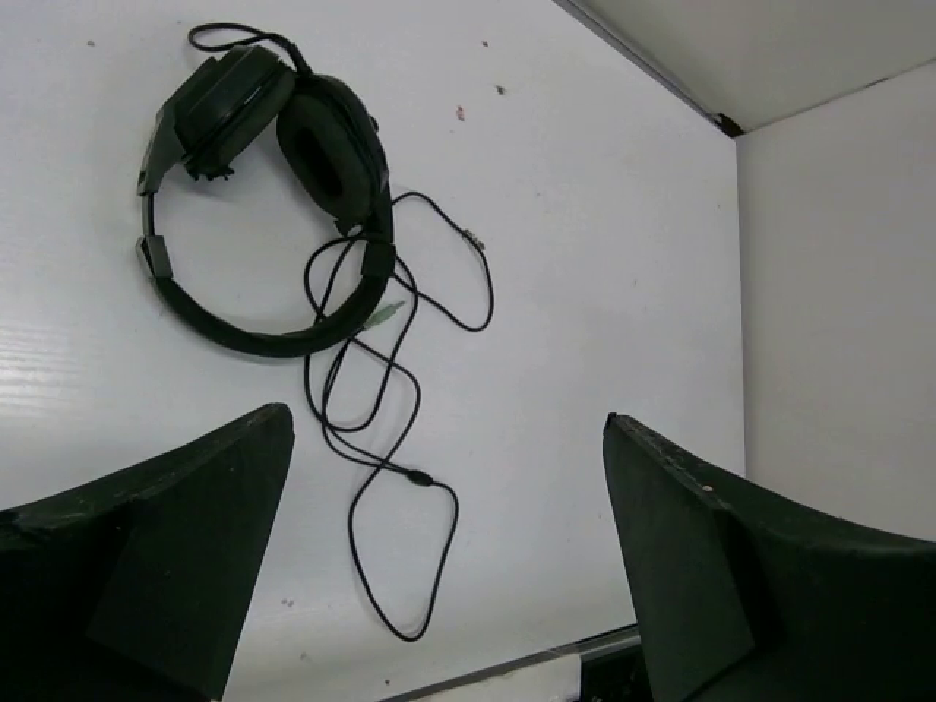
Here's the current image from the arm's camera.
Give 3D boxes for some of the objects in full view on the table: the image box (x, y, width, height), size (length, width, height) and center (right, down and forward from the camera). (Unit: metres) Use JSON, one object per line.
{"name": "black headphones", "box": [137, 23, 259, 335], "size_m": [0.232, 0.156, 0.098], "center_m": [-0.127, -0.110, 0.358]}

